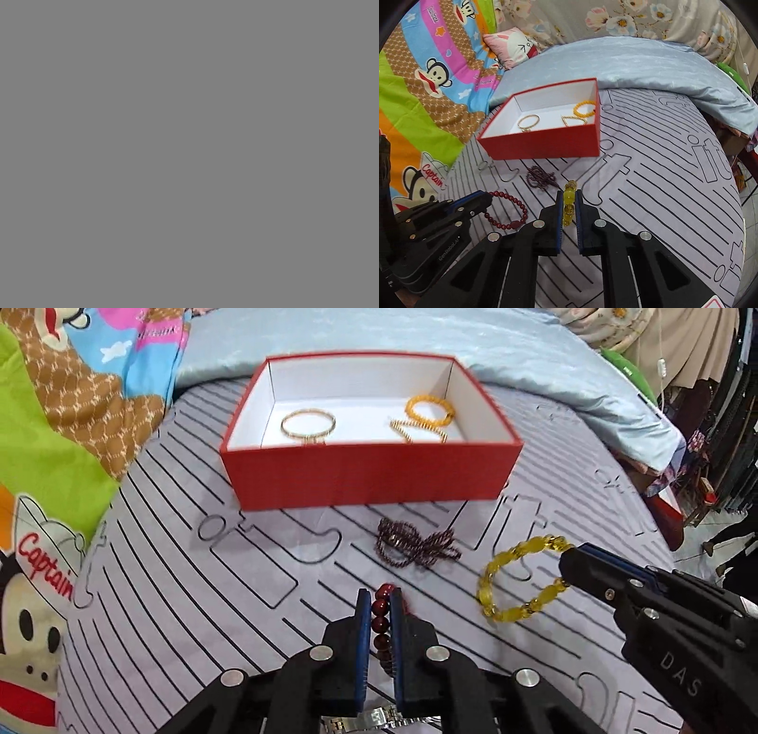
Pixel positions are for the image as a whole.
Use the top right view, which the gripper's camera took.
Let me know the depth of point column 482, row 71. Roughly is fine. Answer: It's 60 cm away.
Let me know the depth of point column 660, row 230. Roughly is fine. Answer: It's 14 cm away.
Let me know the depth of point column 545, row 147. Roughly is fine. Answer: It's 24 cm away.
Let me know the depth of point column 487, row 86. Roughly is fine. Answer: It's 52 cm away.
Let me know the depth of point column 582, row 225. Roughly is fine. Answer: It's 7 cm away.
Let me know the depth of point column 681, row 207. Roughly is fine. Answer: It's 15 cm away.
